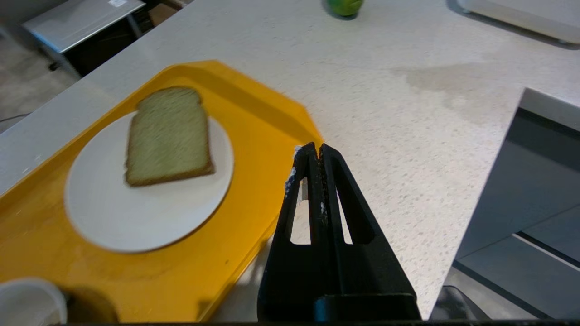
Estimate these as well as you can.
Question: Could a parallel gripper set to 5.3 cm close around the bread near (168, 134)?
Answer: no

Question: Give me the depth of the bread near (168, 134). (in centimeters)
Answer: approximately 38.3 cm

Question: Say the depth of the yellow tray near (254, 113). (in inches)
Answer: approximately 17.0 in

